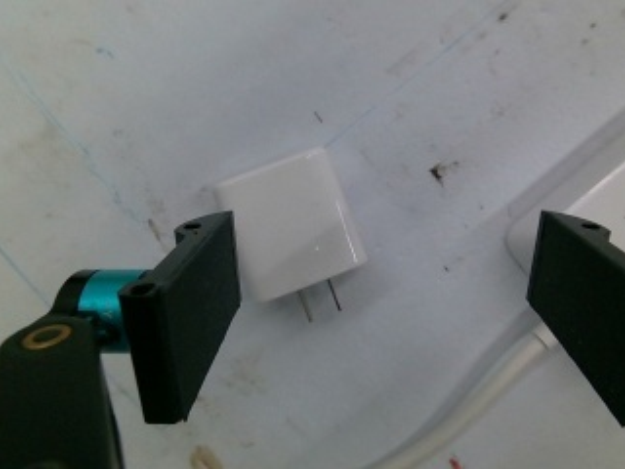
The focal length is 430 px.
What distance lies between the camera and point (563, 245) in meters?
0.10

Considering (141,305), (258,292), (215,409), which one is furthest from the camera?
(215,409)

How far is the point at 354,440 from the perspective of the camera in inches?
7.44

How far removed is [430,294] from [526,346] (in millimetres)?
45

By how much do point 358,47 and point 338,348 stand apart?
133 mm

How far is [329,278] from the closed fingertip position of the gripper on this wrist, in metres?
0.07

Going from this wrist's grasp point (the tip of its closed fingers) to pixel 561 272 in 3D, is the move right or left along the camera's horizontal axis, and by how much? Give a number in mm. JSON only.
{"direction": "right", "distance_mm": 40}

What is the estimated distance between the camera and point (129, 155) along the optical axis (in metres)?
0.19

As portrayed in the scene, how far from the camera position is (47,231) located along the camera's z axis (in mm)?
191

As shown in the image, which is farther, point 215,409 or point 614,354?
point 215,409

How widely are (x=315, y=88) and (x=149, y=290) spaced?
13.6cm

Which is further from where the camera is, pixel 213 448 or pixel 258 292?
pixel 213 448

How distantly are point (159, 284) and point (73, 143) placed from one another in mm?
145

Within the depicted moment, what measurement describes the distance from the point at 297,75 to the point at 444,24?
0.07m

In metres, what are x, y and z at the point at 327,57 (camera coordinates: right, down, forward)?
(0.007, -0.078, 0.186)

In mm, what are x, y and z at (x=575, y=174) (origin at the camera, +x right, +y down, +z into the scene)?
(118, -27, 181)

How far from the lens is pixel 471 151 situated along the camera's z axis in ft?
0.61

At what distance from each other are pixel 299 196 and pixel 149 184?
0.07 meters

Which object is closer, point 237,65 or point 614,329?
point 614,329

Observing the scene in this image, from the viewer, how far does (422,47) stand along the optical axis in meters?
0.18

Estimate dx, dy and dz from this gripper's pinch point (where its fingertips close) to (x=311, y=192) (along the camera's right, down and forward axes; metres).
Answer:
(-0.019, -0.024, 0.059)

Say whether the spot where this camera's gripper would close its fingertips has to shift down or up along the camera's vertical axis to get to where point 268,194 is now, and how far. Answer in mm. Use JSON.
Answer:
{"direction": "up", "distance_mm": 24}

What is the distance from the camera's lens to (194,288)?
87mm

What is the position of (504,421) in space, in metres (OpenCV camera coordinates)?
(0.088, 0.086, 0.187)

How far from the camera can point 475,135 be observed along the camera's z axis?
0.18 m

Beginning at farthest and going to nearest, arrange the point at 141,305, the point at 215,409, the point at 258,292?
the point at 215,409, the point at 258,292, the point at 141,305

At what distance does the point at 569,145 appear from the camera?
184 millimetres
